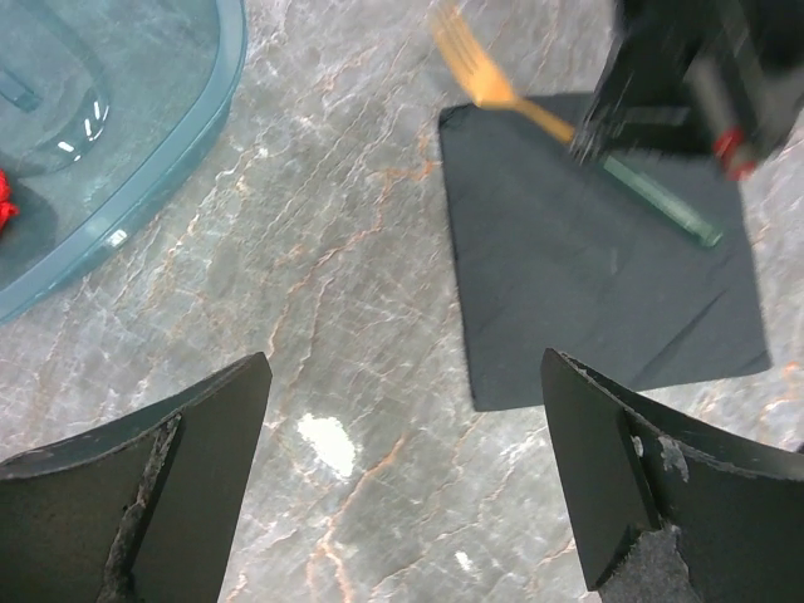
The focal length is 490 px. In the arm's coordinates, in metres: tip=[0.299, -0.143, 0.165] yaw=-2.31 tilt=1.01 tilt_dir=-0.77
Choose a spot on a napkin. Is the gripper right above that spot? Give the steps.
Napkin: at (591, 289)
Where the gripper would land: (395, 366)
Gap right in the picture ~ 0.125 m
Gap up in the picture ~ 0.047 m
Picture right, in the arm's axes = (cos(yaw), sin(yaw)) = (cos(-2.31), sin(-2.31)) = (-0.674, -0.739)
Picture up, in the arm's axes = (-sin(yaw), cos(yaw)) = (0.739, -0.674)
Move = gap right * picture right + gap up * picture up = 0.125 * (-0.674, -0.739) + 0.047 * (0.739, -0.674) = (-0.050, -0.124) m
Goal = tip + move = (0.299, -0.143) + (-0.050, -0.124) = (0.249, -0.267) m
Distance to move = sqrt((-0.050)**2 + (-0.124)**2) = 0.134 m
Lined up (within 0.02 m)? 0.134 >= 0.02, so no
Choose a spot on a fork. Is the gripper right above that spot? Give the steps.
Fork: at (484, 78)
Where the gripper would land: (395, 366)
Gap right in the picture ~ 0.059 m
Gap up in the picture ~ 0.186 m
Picture right, in the arm's axes = (cos(yaw), sin(yaw)) = (cos(-2.31), sin(-2.31)) = (-0.674, -0.739)
Picture up, in the arm's axes = (-sin(yaw), cos(yaw)) = (0.739, -0.674)
Move = gap right * picture right + gap up * picture up = 0.059 * (-0.674, -0.739) + 0.186 * (0.739, -0.674) = (0.098, -0.169) m
Goal = tip + move = (0.299, -0.143) + (0.098, -0.169) = (0.397, -0.312) m
Distance to move = sqrt(0.098**2 + (-0.169)**2) = 0.195 m
Lined up (within 0.02 m)? 0.195 >= 0.02, so no
